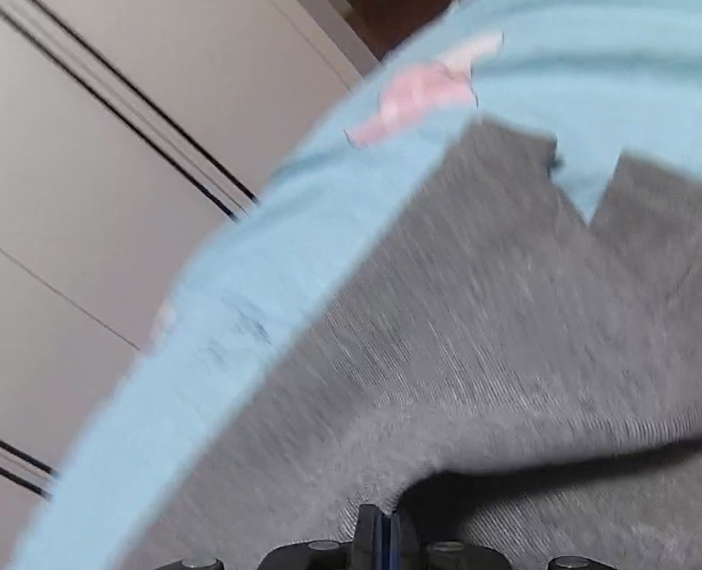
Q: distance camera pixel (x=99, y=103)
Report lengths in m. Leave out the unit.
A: 1.21
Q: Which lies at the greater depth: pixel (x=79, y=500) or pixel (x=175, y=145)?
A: pixel (x=175, y=145)
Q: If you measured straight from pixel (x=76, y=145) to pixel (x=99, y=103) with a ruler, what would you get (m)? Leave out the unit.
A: 0.11
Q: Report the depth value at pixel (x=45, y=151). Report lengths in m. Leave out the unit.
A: 1.17
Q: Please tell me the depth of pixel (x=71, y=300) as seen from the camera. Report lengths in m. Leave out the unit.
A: 1.29
